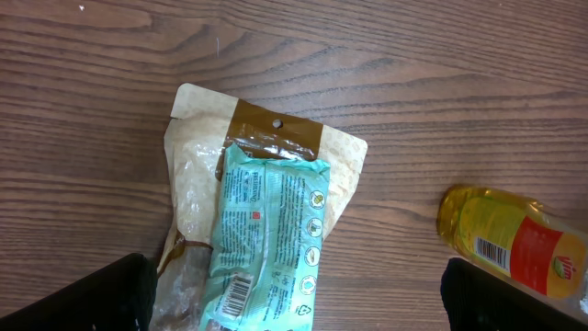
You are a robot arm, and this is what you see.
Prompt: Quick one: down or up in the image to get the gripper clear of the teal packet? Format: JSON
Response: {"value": "up"}

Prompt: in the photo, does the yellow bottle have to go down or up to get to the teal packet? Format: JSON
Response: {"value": "down"}

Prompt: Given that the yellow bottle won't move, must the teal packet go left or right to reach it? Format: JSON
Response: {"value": "right"}

